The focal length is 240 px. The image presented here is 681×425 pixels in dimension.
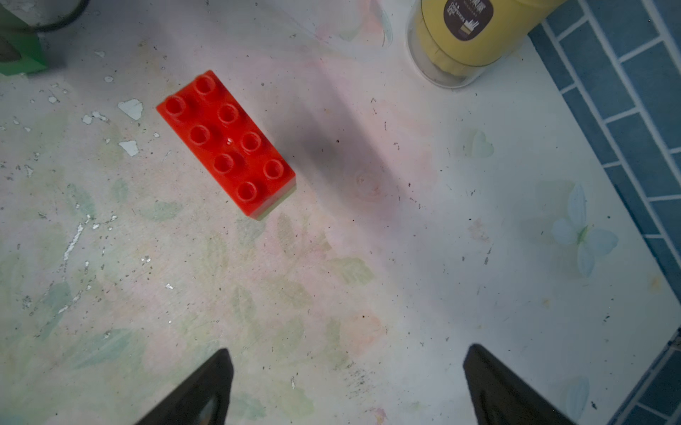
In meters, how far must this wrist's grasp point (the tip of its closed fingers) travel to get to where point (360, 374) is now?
0.202

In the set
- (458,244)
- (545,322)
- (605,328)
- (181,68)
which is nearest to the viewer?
(181,68)

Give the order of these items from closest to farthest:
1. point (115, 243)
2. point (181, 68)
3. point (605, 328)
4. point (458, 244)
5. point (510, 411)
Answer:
1. point (510, 411)
2. point (115, 243)
3. point (181, 68)
4. point (458, 244)
5. point (605, 328)

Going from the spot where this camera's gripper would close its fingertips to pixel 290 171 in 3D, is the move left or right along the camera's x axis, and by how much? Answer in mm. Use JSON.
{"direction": "left", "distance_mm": 29}

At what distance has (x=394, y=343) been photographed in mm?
274

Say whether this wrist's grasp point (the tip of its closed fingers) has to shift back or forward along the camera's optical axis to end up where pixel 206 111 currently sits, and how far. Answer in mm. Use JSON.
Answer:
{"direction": "forward", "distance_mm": 25}

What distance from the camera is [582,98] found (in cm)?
33.5

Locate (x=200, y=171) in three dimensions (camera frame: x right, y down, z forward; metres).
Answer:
(-0.147, -0.045, 0.244)

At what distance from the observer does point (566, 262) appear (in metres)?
0.335

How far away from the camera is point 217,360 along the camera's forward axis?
8.5 centimetres

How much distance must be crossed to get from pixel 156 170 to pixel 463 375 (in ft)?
1.318

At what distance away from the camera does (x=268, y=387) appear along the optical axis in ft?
0.801

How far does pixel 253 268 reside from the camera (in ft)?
0.815

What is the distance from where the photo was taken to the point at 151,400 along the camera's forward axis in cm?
22.2

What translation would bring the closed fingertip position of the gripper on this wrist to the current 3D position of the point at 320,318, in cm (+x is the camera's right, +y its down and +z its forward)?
(-2.6, 5.0, 16.4)

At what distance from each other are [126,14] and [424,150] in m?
0.342

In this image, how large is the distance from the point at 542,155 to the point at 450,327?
259mm

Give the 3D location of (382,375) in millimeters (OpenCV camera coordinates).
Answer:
(44, 164, 269)

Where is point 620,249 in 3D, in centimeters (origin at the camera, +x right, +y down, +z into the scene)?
(41.4, 4.2, 35.7)

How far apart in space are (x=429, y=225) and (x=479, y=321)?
12.9cm

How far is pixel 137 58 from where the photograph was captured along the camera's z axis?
9.40 inches

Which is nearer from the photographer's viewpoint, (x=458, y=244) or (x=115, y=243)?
(x=115, y=243)

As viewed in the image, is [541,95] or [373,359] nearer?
[373,359]

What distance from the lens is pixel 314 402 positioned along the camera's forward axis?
25.2 cm

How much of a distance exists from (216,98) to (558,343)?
18.23 inches

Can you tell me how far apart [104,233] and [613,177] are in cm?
63.8

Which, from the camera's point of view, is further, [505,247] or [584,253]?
[584,253]
